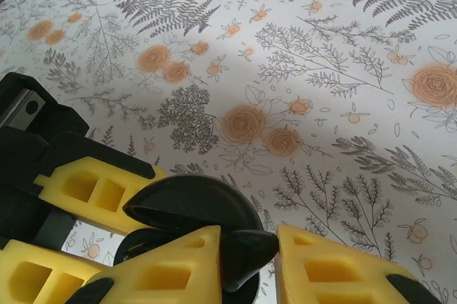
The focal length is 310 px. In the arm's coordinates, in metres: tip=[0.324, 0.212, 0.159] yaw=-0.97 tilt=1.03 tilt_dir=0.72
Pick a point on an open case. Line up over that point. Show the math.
Open case: at (190, 198)
Spot straight below the gripper: (248, 242)
Error right in the image: about -0.017 m
Error up in the image: about 0.013 m
Image right, in the arm's axes = (cos(yaw), sin(yaw)) = (cos(-0.97), sin(-0.97)) = (0.565, -0.825)
Image up, in the arm's axes = (-sin(yaw), cos(yaw)) = (0.825, 0.565)
Move = error right * image right + error up * image up = -0.017 * (0.565, -0.825) + 0.013 * (0.825, 0.565) = (0.001, 0.021) m
Target = tip + move = (0.324, 0.212) + (0.001, 0.021) = (0.325, 0.233) m
Length of the move = sqrt(0.001^2 + 0.021^2) = 0.021 m
Lined up to begin with (within 0.02 m)? 0.021 >= 0.02, so no
